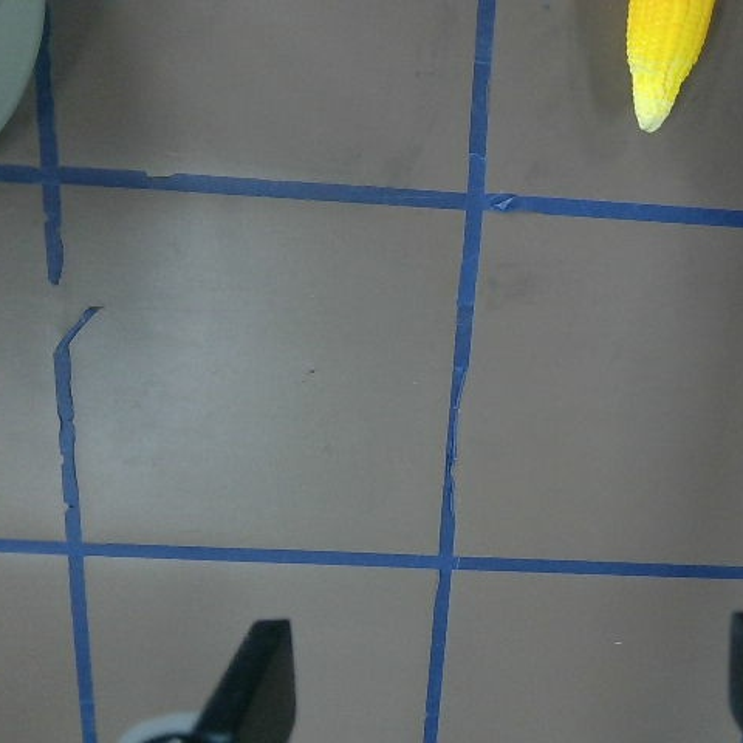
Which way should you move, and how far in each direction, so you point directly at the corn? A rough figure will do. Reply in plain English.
Just 9 centimetres to the right and 21 centimetres up.
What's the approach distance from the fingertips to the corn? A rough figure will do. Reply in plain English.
23 centimetres from the fingertips.
